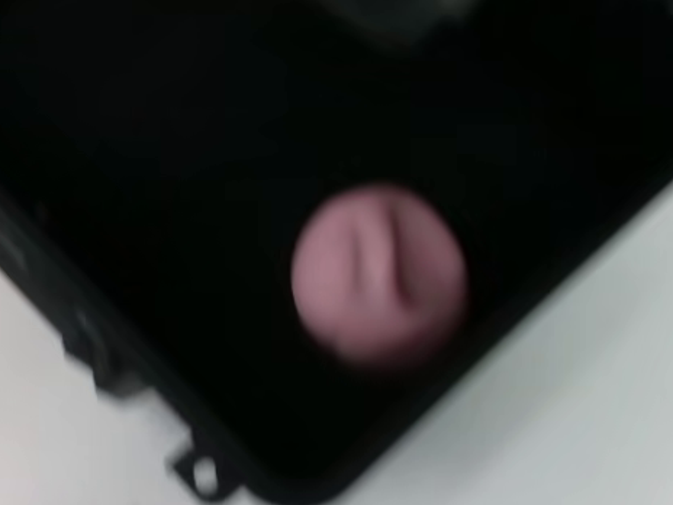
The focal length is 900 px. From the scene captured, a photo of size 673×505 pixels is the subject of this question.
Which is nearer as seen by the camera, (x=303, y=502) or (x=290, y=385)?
(x=303, y=502)

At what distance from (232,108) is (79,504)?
6.48 inches

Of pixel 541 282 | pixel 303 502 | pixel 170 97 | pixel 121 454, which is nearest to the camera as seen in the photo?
pixel 303 502

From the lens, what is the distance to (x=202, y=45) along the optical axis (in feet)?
1.224

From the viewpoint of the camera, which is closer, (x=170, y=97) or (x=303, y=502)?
(x=303, y=502)

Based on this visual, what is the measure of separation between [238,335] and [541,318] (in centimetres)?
11.5

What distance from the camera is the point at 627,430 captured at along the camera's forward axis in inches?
13.49

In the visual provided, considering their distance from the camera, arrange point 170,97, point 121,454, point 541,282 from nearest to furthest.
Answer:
point 541,282
point 121,454
point 170,97

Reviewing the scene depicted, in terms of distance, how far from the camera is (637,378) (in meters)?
0.347

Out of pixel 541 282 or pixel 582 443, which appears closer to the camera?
pixel 541 282

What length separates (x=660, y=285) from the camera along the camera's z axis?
0.356m

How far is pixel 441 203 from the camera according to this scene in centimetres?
35.9

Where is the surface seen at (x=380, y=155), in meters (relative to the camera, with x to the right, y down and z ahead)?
(0.018, -0.039, 0.362)

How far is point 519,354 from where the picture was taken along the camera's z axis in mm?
343

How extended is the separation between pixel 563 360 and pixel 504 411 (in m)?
0.030

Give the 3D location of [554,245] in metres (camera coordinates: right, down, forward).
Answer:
(0.085, -0.003, 0.357)

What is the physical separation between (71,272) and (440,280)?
130mm

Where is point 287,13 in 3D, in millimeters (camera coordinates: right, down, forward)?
(-20, -99, 376)

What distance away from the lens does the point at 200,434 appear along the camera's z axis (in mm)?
235

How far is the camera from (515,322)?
0.264 m

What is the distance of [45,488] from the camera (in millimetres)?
317

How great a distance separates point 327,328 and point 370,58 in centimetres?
12.2

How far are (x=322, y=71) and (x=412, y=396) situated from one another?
17.2 centimetres
